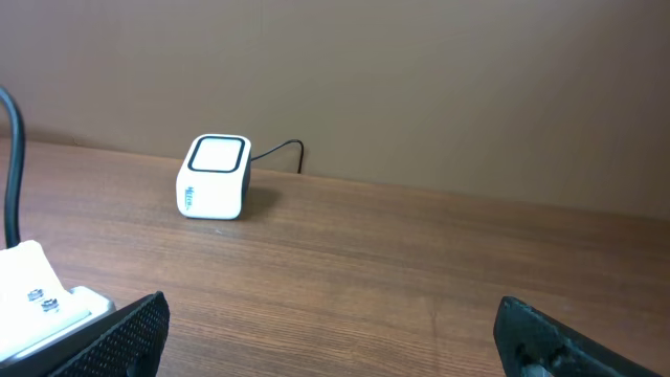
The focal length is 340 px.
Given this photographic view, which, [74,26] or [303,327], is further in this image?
[74,26]

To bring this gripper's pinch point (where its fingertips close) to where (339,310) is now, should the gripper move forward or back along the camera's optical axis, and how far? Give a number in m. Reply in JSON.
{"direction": "forward", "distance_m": 0.252}

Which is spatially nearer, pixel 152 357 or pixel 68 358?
pixel 68 358

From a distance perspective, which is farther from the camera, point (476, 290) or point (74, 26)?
point (74, 26)

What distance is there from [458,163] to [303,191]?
280 millimetres

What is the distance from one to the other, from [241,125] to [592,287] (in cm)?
58.4

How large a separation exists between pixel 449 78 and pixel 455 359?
418 mm

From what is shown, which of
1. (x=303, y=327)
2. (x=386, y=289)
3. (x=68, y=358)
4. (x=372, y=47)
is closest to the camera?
(x=68, y=358)

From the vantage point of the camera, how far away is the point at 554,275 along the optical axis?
427mm

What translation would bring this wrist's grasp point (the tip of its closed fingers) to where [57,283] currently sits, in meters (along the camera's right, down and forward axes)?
(-0.135, 0.012, 0.071)

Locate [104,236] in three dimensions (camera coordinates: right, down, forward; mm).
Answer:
(-289, 62, 427)

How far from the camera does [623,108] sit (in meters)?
0.53

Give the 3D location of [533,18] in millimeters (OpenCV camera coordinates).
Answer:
(297, -249, 495)

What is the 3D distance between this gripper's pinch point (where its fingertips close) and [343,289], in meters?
0.29

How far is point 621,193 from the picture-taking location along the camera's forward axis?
588 mm

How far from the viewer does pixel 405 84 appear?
55.9 cm

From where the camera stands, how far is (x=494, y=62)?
0.53 metres

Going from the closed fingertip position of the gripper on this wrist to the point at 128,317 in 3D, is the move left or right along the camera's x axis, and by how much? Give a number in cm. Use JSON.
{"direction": "left", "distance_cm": 4.6}

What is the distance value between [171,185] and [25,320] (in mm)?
448

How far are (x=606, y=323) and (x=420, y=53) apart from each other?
427 mm

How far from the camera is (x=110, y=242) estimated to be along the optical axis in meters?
0.42

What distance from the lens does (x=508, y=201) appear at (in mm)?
614

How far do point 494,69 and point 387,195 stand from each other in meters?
0.26

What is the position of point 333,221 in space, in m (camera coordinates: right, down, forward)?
(0.002, 0.050, 0.505)

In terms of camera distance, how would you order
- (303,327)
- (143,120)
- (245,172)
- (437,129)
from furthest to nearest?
(143,120)
(437,129)
(245,172)
(303,327)

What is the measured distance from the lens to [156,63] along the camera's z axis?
23.71 inches

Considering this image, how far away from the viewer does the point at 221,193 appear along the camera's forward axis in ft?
1.53
